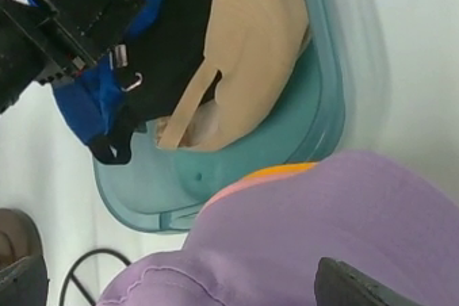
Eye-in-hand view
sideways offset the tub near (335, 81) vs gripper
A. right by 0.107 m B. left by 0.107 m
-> A.
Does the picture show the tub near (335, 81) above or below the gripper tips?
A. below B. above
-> B.
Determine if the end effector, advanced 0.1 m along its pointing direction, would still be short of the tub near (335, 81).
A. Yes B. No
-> A.
